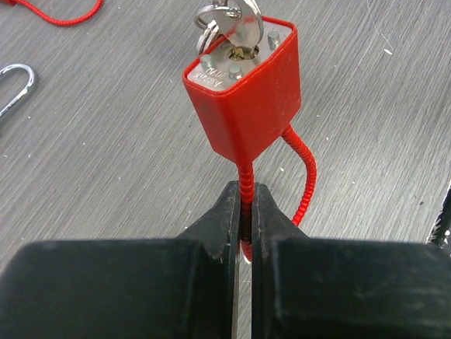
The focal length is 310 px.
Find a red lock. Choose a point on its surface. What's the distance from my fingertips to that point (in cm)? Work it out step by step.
Where the fingertips would meet: at (244, 188), depth: about 14.9 cm
Red lock: at (245, 106), depth: about 7.8 cm
Ahead = object depth - fingertip depth = 7.8 - 14.9 = -7.1 cm
Right of the fingertips: about 0.1 cm
Down from the fingertips: about -2.9 cm
Straight-line distance = sqrt(ahead^2 + right^2 + down^2) = sqrt((-7.1)^2 + 0.1^2 + (-2.9)^2) = 7.7 cm
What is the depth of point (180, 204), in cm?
26.3
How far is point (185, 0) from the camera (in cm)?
33.6
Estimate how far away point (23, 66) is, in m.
0.31
